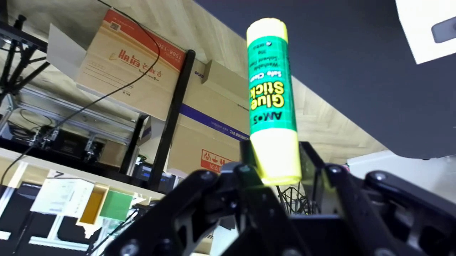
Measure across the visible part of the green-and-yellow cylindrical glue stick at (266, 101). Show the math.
True span ≈ 2.7 cm
Edge pixels: (250, 103), (293, 99)
Apparent span = sqrt((293 - 250)^2 + (103 - 99)^2) = 43 px
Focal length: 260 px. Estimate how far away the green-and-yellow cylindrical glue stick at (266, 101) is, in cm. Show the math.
Distance from the camera = focal length * true span / apparent span = 260 * 2.7 / 43 = 16.3 cm
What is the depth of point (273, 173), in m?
0.144
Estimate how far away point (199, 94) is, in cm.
140.9
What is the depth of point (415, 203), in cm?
10.2
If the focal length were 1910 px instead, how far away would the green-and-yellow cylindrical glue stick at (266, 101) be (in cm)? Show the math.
Distance from the camera = focal length * true span / apparent span = 1910 * 2.7 / 43 = 119.9 cm
